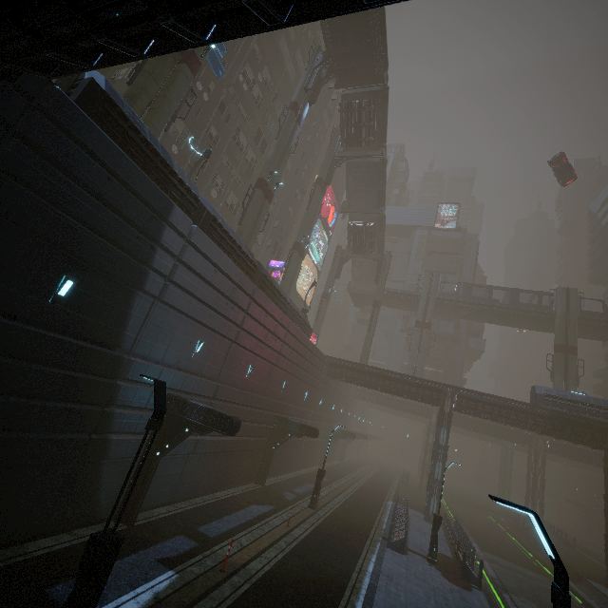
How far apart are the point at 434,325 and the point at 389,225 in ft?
94.2

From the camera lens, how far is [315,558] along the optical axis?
45.4ft

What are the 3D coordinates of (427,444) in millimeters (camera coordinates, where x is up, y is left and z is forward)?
(-21218, -18628, 46031)

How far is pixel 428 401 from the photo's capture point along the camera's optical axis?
3067cm

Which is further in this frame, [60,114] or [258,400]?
[258,400]

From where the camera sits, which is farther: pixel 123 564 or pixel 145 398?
pixel 145 398

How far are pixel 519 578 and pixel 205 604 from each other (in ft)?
89.4

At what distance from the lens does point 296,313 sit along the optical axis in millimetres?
26062

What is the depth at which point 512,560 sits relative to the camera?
2747cm

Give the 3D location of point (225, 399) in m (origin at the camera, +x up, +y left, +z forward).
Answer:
(-5.42, 4.45, 17.27)

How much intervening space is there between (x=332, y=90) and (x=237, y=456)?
5208 centimetres

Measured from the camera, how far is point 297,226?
50906 mm

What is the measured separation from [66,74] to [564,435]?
125 ft

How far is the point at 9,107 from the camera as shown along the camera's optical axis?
723 centimetres

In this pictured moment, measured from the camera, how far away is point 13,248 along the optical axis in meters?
7.88

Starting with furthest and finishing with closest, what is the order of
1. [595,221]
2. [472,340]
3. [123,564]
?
[595,221] → [472,340] → [123,564]

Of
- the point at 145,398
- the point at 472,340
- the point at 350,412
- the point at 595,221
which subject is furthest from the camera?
the point at 595,221

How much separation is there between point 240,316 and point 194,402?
5.88m

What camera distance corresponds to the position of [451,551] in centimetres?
2042

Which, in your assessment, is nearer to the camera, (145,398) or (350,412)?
(145,398)

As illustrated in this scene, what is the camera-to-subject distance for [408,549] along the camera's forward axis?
18641 millimetres

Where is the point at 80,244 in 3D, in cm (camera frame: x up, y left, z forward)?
(178, 670, 911)

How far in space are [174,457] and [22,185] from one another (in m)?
12.4
